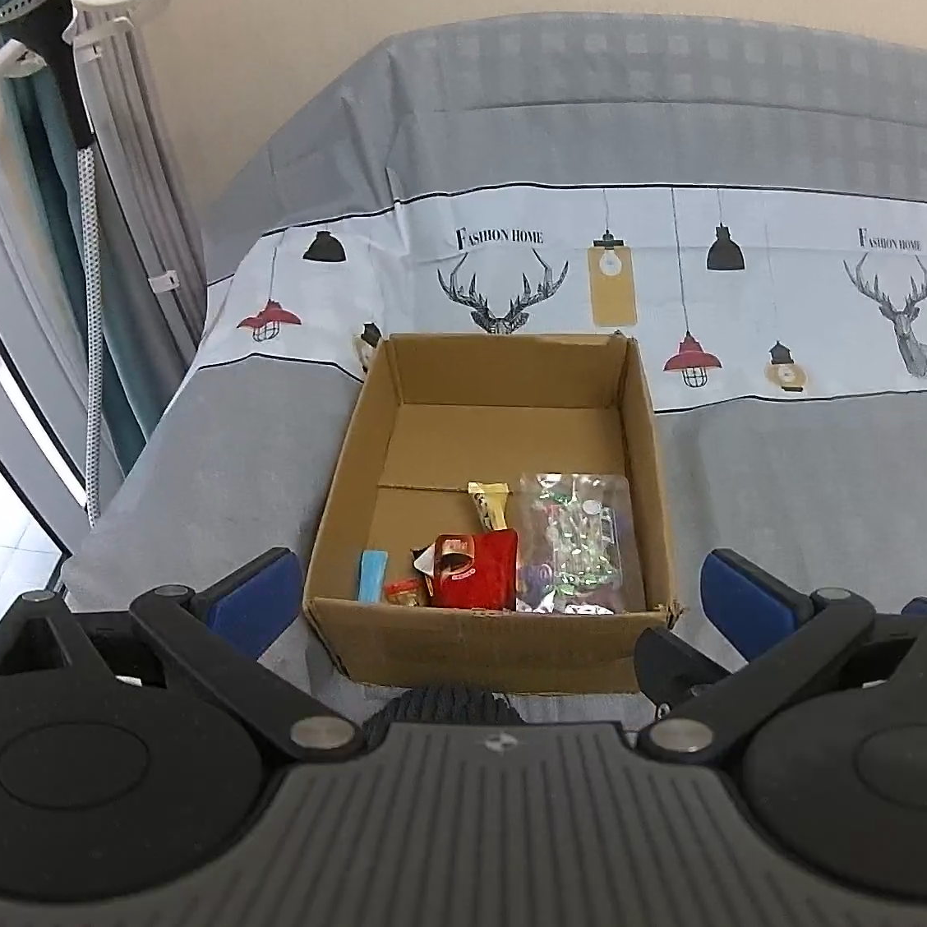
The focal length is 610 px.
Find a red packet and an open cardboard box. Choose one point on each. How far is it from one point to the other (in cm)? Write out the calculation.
Red packet: at (477, 569), depth: about 52.7 cm
Open cardboard box: at (497, 643), depth: about 44.9 cm
Difference in the image plane: about 4.3 cm
Depth difference = 52.7 - 44.9 = 7.8 cm
Straight-line distance = sqrt(difference in the image plane^2 + depth difference^2) = sqrt(4.3^2 + 7.8^2) = 8.9 cm
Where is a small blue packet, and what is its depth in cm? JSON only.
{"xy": [372, 574], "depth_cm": 56.4}
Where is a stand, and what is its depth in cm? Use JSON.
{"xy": [79, 131], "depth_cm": 63.6}
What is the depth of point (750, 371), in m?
0.790
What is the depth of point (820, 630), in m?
0.081
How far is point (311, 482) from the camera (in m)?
0.527
